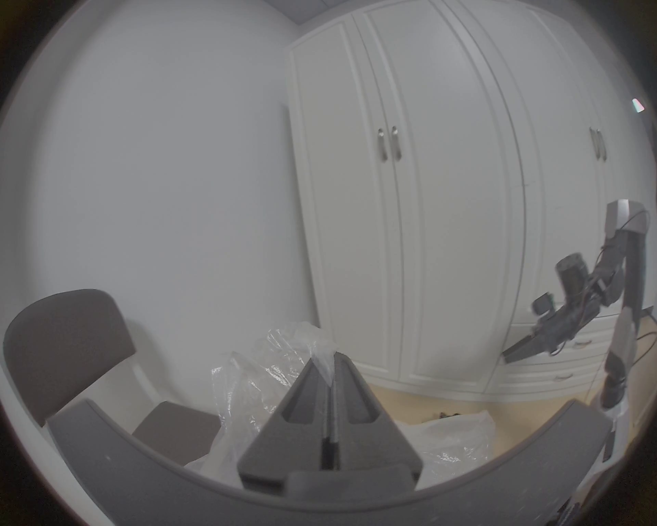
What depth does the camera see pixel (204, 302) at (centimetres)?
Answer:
About 57.1 centimetres from the camera.
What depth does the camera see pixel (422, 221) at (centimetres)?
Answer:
About 50.3 centimetres from the camera.
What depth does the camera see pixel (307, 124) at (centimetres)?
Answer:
About 59.7 centimetres from the camera.
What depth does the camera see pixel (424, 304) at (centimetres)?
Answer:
About 56.5 centimetres from the camera.
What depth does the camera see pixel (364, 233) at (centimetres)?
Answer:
About 61.5 centimetres from the camera.
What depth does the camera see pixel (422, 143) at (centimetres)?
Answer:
About 43.3 centimetres from the camera.
